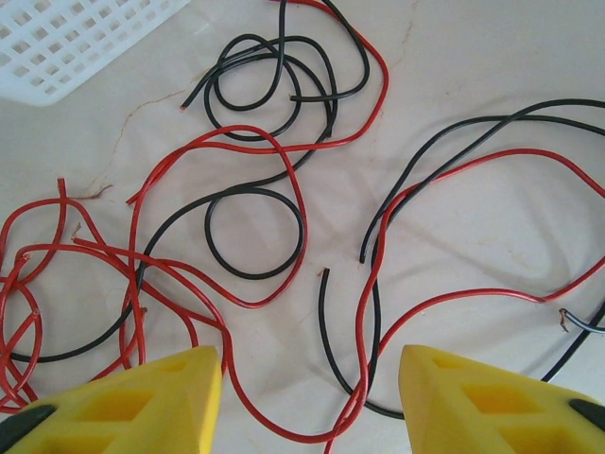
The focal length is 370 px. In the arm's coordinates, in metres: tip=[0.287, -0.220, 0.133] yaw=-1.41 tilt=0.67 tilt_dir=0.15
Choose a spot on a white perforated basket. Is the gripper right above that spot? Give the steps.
White perforated basket: pixel (58, 42)
Going straight down, the gripper lands at: (309, 334)
Offset right in the picture ≈ -0.123 m
Offset up in the picture ≈ 0.146 m
Picture right, in the arm's axes = (cos(yaw), sin(yaw)) = (cos(-1.41), sin(-1.41)) = (0.160, -0.987)
Picture up, in the arm's axes = (-sin(yaw), cos(yaw)) = (0.987, 0.160)
Move = offset right * picture right + offset up * picture up = -0.123 * (0.160, -0.987) + 0.146 * (0.987, 0.160) = (0.124, 0.145) m
Target = tip + move = (0.287, -0.220) + (0.124, 0.145) = (0.411, -0.075) m
Distance to move = sqrt(0.124^2 + 0.145^2) = 0.191 m
Lined up (within 0.02 m)? 0.191 >= 0.02, so no
